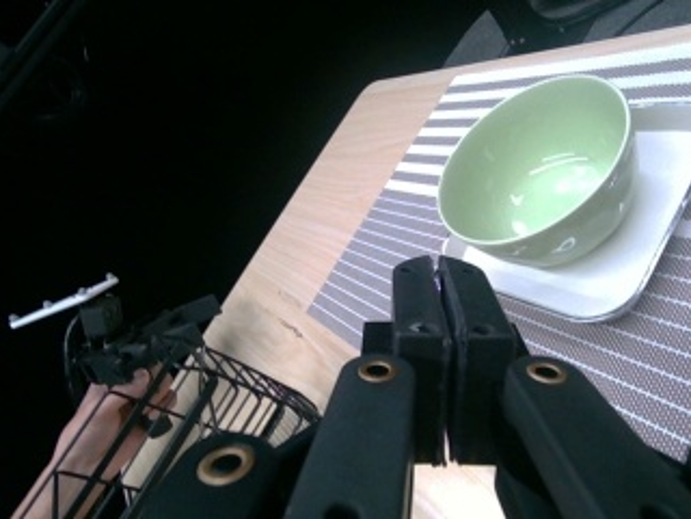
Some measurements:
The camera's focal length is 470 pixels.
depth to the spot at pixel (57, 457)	45 centimeters
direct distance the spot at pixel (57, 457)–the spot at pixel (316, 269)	30 centimeters
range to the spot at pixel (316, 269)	51 centimeters
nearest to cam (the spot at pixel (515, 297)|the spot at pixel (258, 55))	The spot at pixel (515, 297)
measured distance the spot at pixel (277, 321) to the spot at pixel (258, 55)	90 centimeters
